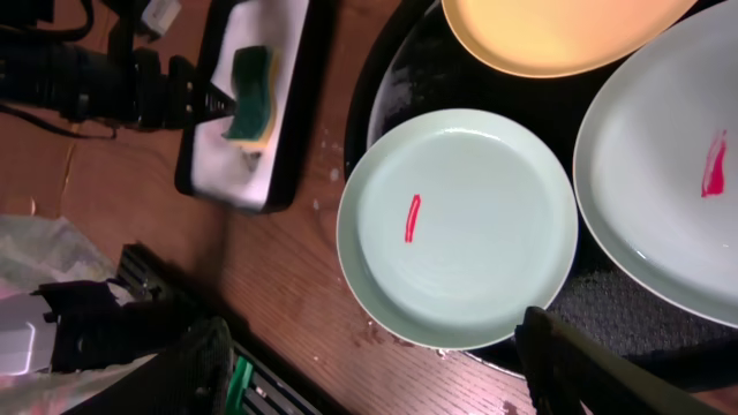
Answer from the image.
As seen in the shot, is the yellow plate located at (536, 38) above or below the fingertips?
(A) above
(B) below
A

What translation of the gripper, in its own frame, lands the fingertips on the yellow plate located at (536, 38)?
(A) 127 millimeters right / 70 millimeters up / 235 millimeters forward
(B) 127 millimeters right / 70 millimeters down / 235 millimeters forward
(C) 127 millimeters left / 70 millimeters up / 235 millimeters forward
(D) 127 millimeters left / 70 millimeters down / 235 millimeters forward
A

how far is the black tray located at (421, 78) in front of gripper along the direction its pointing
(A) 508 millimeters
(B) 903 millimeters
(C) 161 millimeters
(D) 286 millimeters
D

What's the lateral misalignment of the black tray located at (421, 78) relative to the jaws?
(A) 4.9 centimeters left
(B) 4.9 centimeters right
B

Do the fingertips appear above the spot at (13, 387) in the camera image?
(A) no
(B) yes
B

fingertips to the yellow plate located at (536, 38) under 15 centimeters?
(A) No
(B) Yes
A

